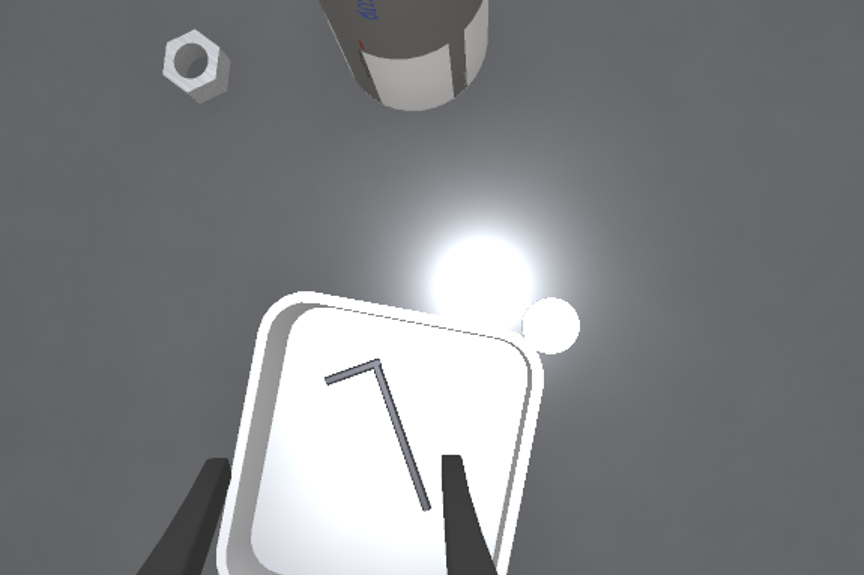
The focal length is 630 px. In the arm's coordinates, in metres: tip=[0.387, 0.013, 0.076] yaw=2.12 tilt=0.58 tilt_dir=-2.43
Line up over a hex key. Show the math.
Hex key: pixel (394, 419)
Going straight down, the gripper lands at: (392, 422)
Gap right in the image ≈ 0.001 m
Gap up in the image ≈ 0.002 m
Image right, in the arm's axes = (cos(yaw), sin(yaw)) = (cos(2.12), sin(2.12)) = (-0.522, 0.853)
Image up, in the arm's axes = (-sin(yaw), cos(yaw)) = (-0.853, -0.522)
Move = gap right * image right + gap up * image up = 0.001 * (-0.522, 0.853) + 0.002 * (-0.853, -0.522) = (-0.002, 0.000) m
Goal = tip + move = (0.387, 0.013) + (-0.002, 0.000) = (0.385, 0.013) m
Length of the move = sqrt((-0.002)^2 + 0.000^2) = 0.002 m
Lined up already (within 0.02 m)? 0.002 < 0.02, so yes
